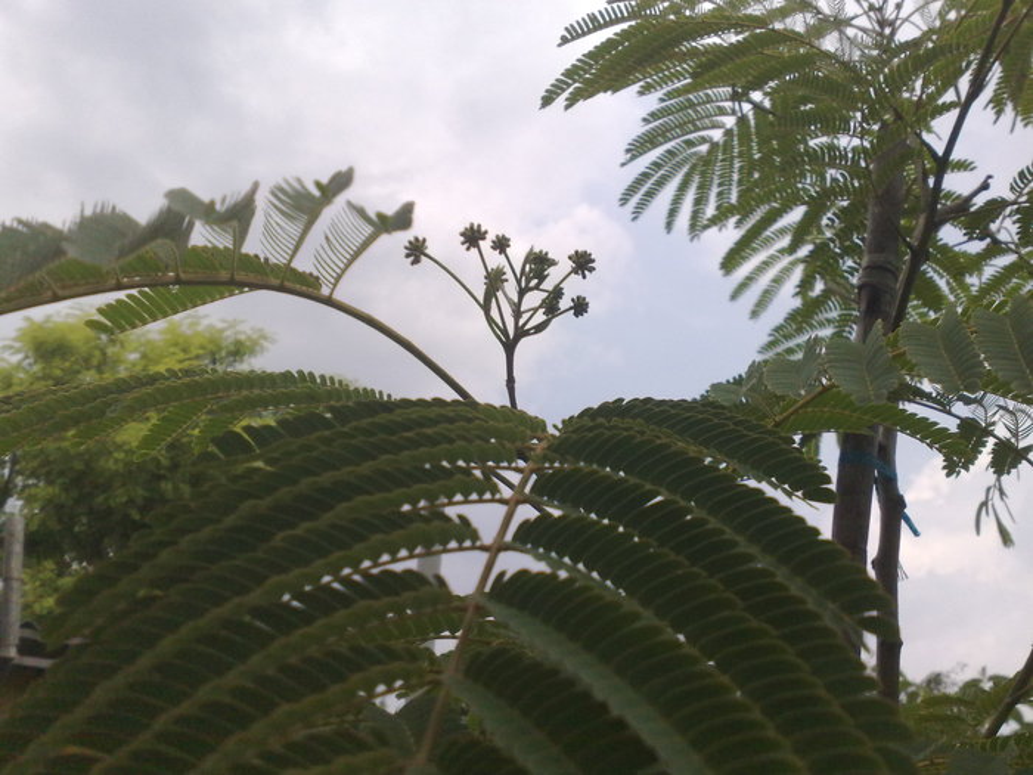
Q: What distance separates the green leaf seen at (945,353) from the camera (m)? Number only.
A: 0.875
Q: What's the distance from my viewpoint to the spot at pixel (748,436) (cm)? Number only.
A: 79.3
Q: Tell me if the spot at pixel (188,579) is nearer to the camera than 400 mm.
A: Nope.
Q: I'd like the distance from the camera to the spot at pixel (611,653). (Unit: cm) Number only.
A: 61.6
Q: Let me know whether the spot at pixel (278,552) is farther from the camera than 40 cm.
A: Yep.
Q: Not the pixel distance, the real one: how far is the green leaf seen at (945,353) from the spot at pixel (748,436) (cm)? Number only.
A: 15.6
